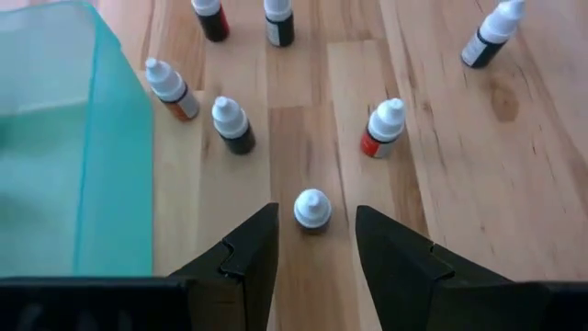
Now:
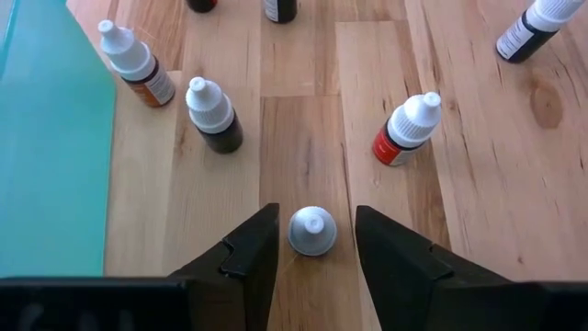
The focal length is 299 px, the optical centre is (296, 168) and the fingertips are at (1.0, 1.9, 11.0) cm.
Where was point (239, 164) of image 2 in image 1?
[253, 162]
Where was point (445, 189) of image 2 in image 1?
[420, 175]
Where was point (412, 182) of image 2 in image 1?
[393, 170]
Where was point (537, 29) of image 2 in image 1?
[488, 42]
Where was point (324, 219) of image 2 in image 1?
[320, 198]
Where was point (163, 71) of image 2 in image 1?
[191, 92]
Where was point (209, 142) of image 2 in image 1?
[229, 145]
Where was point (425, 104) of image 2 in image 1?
[391, 107]
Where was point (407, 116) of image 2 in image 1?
[380, 117]
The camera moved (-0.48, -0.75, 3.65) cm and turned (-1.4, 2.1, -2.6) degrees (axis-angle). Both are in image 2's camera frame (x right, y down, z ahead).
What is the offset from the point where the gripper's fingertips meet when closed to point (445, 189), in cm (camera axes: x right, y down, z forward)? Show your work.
In image 1: (420, 175)
Lens distortion: small
Without the rotation = (420, 175) rotated by (1.4, -2.1, 2.6) degrees = (407, 173)
Shift in x = 407 − 445 = -38 px
Pixels from centre = 407 − 296 = 111 px
Depth = (focal length × move right − pixels from centre × move ahead) / shift = (299 × (-0.48) − 111 × 3.65) / (-38) = (-143.52 − 405.15) / (-38) = -548.67 / (-38) = 14.4 cm
Right of the camera = (x − centre x) × depth / focal length = (445 − 296) × 14.4 / 299 = 7.2 cm
Down from the camera = (y − centre y) × depth / focal length = (189 − 168) × 14.4 / 299 = 1.0 cm
From the fingertips = (right, down, depth) − fingertips = (7.2, 1.0, 14.4) − (1.0, 1.9, 11.0) = (6.2, -0.9, 3.4) cm
Between the fingers? no
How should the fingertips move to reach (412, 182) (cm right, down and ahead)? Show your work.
In image 1: (393, 170)
Lens distortion: small
Without the rotation = (393, 170) rotated by (1.4, -2.1, 2.6) degrees = (381, 167)
Shift in x = 381 − 412 = -31 px
Pixels from centre = 381 − 296 = 85 px
Depth = (focal length × move right − pixels from centre × move ahead) / shift = (299 × (-0.48) − 85 × 3.65) / (-31) = (-143.52 − 310.25) / (-31) = -453.77 / (-31) = 14.6 cm
Right of the camera = (x − centre x) × depth / focal length = (412 − 296) × 14.6 / 299 = 5.7 cm
Down from the camera = (y − centre y) × depth / focal length = (182 − 168) × 14.6 / 299 = 0.7 cm
From the fingertips = (right, down, depth) − fingertips = (5.7, 0.7, 14.6) − (1.0, 1.9, 11.0) = (4.7, -1.2, 3.6) cm
Between the fingers? no
